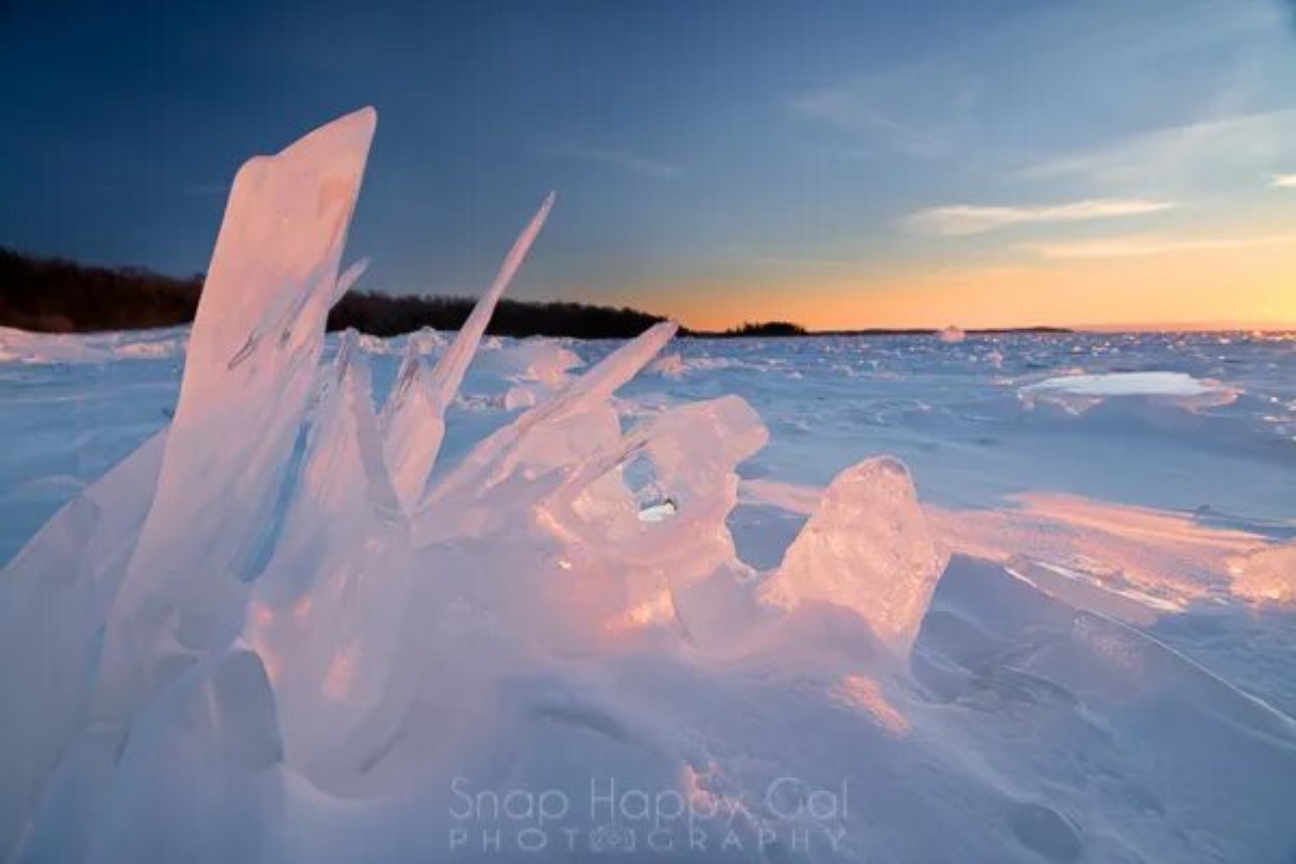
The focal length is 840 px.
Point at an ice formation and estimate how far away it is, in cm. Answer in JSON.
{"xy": [865, 554], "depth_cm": 90.7}
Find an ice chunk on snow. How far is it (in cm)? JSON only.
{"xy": [236, 407], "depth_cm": 75.0}
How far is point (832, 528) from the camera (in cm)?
92.2
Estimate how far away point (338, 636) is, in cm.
72.1
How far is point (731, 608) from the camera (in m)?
0.868
